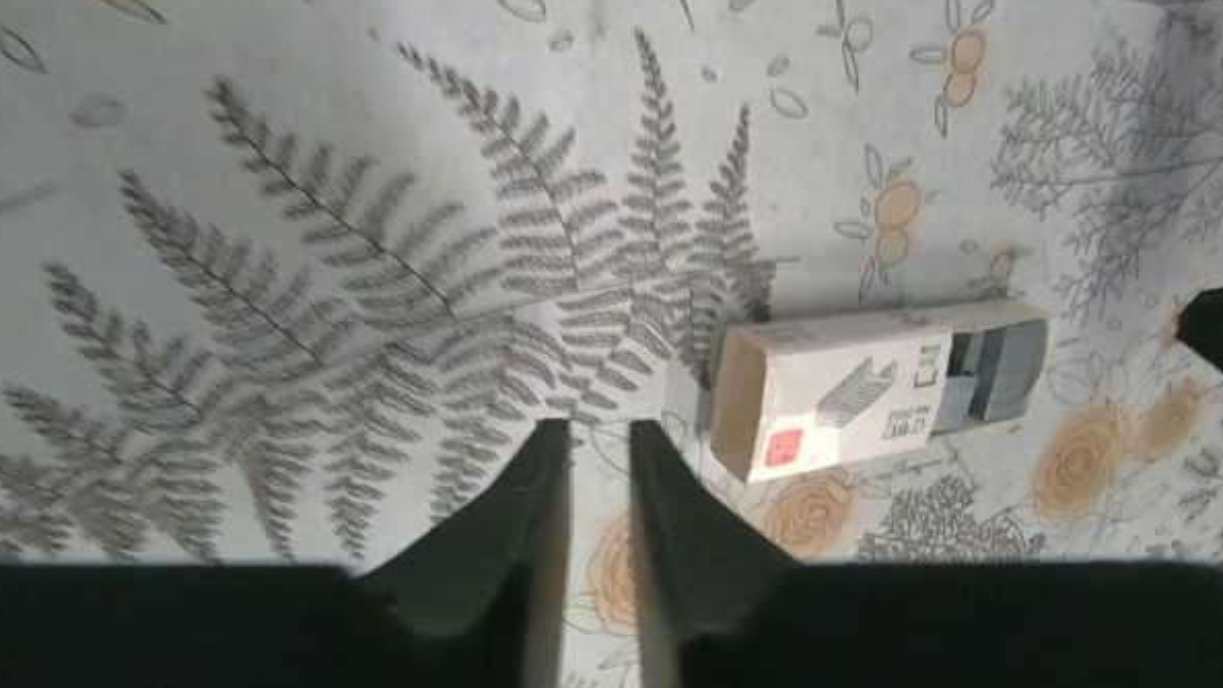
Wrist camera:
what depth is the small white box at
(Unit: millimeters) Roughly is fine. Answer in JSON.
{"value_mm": 190}
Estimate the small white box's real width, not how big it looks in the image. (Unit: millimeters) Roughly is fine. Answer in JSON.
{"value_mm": 33}
